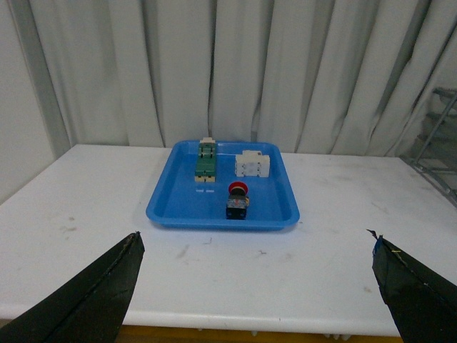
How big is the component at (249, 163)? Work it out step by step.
Physical span ~ 7.4 cm
Edges: (235, 163), (269, 163)
Apparent span = 269 - 235 = 34 px
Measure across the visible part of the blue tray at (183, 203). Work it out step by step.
Physical span ~ 25.7 cm
Edges: (158, 182), (291, 187)
Apparent span = sqrt((291 - 158)**2 + (187 - 182)**2) = 133 px
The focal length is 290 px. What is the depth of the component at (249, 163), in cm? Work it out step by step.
Distance from the camera = focal length * physical span / apparent span = 290 * 7.4 / 34 = 63.1 cm
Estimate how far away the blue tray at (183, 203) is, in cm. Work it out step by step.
Distance from the camera = focal length * physical span / apparent span = 290 * 25.7 / 133 = 56.0 cm
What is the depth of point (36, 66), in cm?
60.4
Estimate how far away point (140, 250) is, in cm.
10.0
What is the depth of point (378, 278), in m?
0.10
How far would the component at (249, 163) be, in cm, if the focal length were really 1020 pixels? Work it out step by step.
Distance from the camera = focal length * physical span / apparent span = 1020 * 7.4 / 34 = 222.0 cm
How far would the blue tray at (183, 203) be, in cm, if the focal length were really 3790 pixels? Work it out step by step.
Distance from the camera = focal length * physical span / apparent span = 3790 * 25.7 / 133 = 732.4 cm
